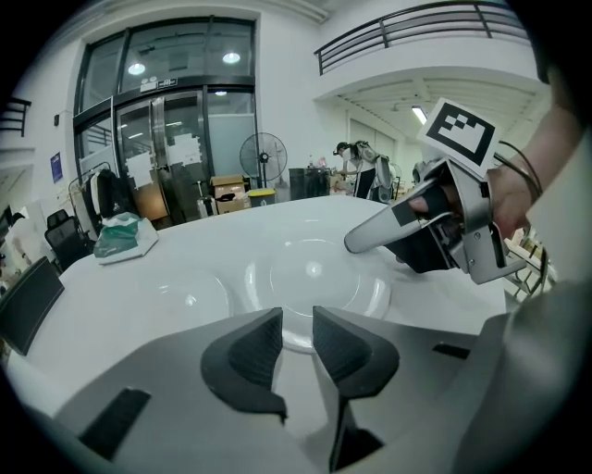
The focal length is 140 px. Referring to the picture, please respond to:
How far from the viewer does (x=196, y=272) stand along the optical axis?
6.71 inches

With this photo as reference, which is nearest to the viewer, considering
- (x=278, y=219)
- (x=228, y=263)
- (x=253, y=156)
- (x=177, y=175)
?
(x=228, y=263)

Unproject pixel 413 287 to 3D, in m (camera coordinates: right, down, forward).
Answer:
(0.145, 0.058, 0.135)

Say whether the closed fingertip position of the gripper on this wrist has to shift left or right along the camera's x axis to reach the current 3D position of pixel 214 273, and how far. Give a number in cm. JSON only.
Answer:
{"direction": "left", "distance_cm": 11.9}

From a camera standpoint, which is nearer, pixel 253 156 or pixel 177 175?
pixel 177 175

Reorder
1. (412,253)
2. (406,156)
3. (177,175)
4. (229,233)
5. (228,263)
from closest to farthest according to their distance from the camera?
1. (412,253)
2. (228,263)
3. (229,233)
4. (177,175)
5. (406,156)

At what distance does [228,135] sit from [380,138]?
4687mm

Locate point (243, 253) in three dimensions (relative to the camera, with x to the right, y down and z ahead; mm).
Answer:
(-83, 21, 216)

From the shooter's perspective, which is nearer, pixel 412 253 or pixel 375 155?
pixel 412 253

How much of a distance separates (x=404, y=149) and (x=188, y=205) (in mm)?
7401

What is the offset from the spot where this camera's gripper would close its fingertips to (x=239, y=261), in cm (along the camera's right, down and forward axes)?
(-9.1, -2.1, 8.7)

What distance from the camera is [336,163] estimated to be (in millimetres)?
3141

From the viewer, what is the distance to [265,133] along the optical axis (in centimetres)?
208.0

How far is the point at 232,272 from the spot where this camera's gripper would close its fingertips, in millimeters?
114

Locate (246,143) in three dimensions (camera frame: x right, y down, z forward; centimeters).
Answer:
(-93.6, -186.1, 228.4)

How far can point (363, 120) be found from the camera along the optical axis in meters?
3.03

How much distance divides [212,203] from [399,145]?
669.4 centimetres

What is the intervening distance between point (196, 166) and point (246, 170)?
3.084 feet

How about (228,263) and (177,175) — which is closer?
(228,263)

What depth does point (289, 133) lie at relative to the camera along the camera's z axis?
7.559 ft

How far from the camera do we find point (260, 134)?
213.9 cm

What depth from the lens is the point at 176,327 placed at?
98 millimetres

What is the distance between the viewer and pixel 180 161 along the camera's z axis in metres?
1.81

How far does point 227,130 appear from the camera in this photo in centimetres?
201.6

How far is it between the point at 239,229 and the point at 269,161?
250.9cm

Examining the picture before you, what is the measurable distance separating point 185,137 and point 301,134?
7.051ft
